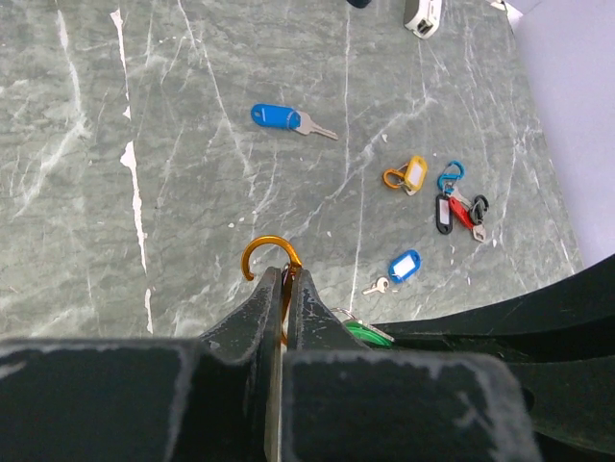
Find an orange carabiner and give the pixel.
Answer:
(271,252)

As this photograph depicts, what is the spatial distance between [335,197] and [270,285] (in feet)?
0.824

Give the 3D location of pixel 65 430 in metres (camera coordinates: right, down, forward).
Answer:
(-0.020, 0.016, 0.030)

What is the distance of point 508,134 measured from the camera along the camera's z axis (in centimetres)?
54.3

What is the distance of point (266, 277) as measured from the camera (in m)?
0.131

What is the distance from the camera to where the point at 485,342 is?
0.407 ft

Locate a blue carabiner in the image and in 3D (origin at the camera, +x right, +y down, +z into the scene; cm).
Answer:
(449, 175), at (16.9, -6.8, 44.4)

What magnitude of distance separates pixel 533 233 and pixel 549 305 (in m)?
0.468

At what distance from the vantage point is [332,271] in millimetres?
343

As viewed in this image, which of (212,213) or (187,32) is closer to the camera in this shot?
(212,213)

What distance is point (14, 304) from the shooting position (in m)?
0.229

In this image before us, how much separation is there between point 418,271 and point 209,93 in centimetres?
26.7

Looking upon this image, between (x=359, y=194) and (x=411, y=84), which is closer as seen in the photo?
(x=359, y=194)

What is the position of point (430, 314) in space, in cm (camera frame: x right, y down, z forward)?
(12.7, 8.3, 38.8)

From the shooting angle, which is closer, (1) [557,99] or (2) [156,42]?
(2) [156,42]

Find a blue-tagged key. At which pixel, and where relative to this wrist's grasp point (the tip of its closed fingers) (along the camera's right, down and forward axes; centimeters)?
(280,117), offset (-2.6, -12.6, 19.9)

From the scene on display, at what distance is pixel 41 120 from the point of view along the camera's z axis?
10.24 inches

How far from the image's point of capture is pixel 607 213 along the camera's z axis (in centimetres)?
57.8

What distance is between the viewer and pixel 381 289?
0.364m

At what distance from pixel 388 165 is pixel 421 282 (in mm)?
130
